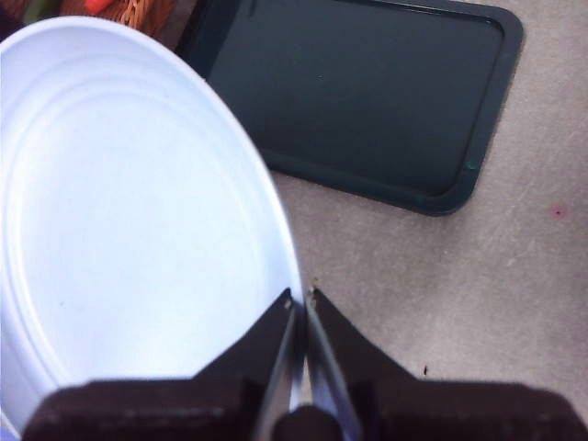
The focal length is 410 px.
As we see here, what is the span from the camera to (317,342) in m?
0.10

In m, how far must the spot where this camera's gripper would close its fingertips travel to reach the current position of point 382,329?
0.17

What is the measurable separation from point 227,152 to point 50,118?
0.08 metres

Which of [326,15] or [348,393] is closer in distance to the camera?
[348,393]

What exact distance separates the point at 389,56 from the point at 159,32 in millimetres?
211

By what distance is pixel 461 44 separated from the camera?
312 millimetres

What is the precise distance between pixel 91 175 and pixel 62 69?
0.138 feet

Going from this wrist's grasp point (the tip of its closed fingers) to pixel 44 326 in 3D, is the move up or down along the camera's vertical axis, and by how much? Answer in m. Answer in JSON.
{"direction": "down", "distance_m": 0.021}

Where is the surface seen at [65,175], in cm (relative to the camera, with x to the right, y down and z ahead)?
(-10.1, -1.9, 17.9)

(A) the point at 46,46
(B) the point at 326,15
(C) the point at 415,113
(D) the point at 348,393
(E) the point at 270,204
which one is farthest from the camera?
(B) the point at 326,15

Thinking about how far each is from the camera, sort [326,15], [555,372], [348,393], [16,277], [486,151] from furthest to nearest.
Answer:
[326,15] → [486,151] → [555,372] → [16,277] → [348,393]

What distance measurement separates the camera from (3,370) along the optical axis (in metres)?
0.19

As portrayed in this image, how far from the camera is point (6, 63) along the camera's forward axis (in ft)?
0.51

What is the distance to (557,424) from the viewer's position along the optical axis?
53mm

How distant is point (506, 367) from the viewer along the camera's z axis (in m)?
0.26

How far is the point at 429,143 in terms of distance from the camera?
0.30 meters

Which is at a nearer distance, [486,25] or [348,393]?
[348,393]

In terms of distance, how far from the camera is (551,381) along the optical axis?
0.816 feet

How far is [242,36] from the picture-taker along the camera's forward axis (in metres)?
0.36

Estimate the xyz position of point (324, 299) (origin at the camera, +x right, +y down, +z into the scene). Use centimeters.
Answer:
(0.7, 2.3, 11.9)

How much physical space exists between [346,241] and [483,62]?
6.47 inches

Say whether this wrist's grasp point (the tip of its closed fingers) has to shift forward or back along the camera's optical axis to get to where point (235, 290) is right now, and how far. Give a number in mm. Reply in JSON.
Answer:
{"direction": "forward", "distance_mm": 36}

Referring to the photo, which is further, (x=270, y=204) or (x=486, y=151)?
(x=486, y=151)

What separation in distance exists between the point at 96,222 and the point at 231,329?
7.7 cm

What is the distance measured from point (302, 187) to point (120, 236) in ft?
0.53

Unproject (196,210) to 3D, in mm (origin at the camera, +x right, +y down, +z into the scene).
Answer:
(-41, -3, 160)

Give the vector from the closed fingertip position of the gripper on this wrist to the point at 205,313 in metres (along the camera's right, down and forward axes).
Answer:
(-0.040, 0.009, 0.044)
